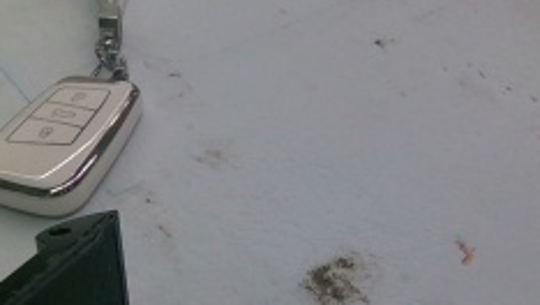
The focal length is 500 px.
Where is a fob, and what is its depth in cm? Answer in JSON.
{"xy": [38, 167], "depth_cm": 17.2}
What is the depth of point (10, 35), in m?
0.237
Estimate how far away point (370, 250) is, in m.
0.190
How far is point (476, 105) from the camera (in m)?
0.257
